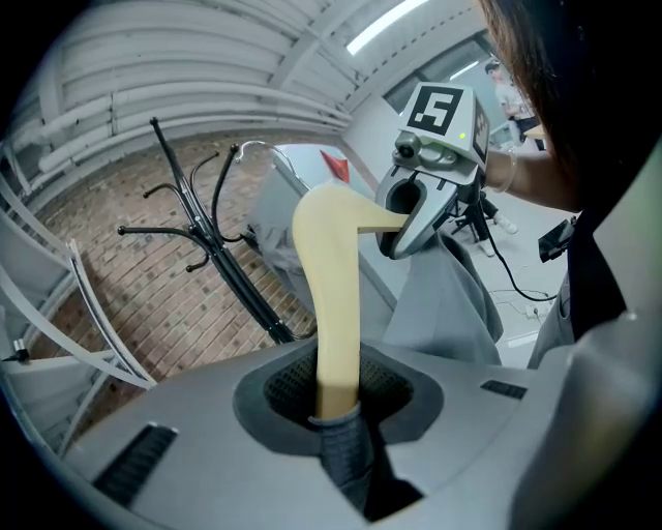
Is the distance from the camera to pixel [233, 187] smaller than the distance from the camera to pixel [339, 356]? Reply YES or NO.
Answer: NO
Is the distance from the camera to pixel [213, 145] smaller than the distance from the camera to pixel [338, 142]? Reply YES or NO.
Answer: YES
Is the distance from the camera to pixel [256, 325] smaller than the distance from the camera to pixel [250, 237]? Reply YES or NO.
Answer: NO
